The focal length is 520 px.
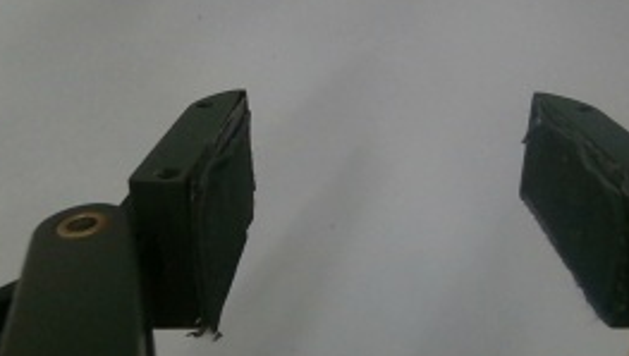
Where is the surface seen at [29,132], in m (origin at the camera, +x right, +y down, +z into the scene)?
(-0.087, -0.014, 0.166)

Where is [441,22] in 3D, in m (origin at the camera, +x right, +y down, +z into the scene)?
(0.049, -0.059, 0.192)

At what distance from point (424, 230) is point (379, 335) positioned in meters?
0.04

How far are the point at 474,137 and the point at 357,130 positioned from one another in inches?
1.67

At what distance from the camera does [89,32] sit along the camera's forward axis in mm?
177

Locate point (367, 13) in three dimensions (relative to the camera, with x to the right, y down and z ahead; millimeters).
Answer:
(20, -62, 190)

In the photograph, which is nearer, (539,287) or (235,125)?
(235,125)

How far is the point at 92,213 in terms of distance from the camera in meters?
0.08

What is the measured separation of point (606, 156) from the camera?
7.9cm

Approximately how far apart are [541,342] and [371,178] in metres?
0.08

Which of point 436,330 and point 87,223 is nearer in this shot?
point 87,223

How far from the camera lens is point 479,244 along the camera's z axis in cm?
17.1

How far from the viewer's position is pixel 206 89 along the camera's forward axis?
17.5 centimetres

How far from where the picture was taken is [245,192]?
0.11 metres

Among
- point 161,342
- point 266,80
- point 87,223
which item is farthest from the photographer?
point 266,80

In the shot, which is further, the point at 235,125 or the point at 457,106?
the point at 457,106

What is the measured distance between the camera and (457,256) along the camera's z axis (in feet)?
0.56

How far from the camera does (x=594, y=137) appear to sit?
84 mm

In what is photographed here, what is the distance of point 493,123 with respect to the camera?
0.18 m

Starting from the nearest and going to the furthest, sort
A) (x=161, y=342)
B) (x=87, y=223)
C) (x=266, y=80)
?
(x=87, y=223) → (x=161, y=342) → (x=266, y=80)

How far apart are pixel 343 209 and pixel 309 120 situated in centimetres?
3.2

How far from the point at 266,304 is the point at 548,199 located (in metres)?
0.09

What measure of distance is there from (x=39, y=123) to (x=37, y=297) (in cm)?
11.8
